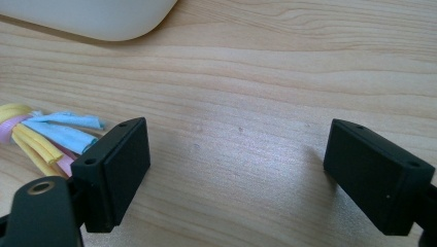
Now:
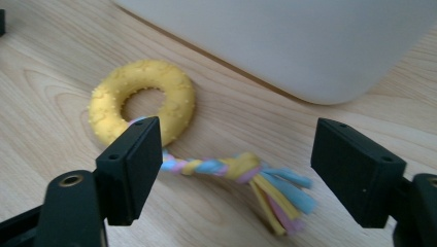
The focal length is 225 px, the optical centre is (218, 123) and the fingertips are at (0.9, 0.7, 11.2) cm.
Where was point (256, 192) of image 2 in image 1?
[21, 147]
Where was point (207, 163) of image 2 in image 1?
out of view
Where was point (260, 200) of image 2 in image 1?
[27, 154]
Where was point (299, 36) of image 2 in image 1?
out of view
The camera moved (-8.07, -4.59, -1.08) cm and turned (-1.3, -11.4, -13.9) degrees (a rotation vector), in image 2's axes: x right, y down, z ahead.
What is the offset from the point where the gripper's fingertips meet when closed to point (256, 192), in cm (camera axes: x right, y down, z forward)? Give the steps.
Match in image 1: (21, 147)
Lens distortion: small
Corrected for the turn = (21, 147) rotated by (1.3, 11.4, 13.9) degrees = (89, 102)
Shift in x = 89 - 256 = -167 px
Pixels from centre = 89 - 218 = -129 px
Depth = (focal length * move right - pixels from centre * move ahead) / shift = (225 * (-8.07) - (-129) * (-1.08)) / (-167) = (-1815.75 - 139.32) / (-167) = -1955.07 / (-167) = 11.7 cm
Right of the camera = (x - centre x) * depth / focal length = (256 - 218) * 11.7 / 225 = 2.0 cm
Down from the camera = (y - centre y) * depth / focal length = (192 - 123) * 11.7 / 225 = 3.6 cm
Offset = (right, down, depth) - fingertips = (2.0, 3.6, 11.7) - (0.9, 0.7, 11.2) = (1.1, 2.9, 0.5) cm
Between the fingers? no
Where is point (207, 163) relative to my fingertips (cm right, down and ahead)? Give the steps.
Match in image 1: out of view, so can't triangulate
Depth: about 12.0 cm
Right of the camera = (x - centre x) * depth / focal length = (207 - 218) * 12.0 / 225 = -0.6 cm
Down from the camera = (y - centre y) * depth / focal length = (163 - 123) * 12.0 / 225 = 2.1 cm
Offset = (right, down, depth) - fingertips = (-0.6, 2.1, 12.0) - (0.9, 0.7, 11.2) = (-1.5, 1.4, 0.8) cm
Between the fingers? maybe
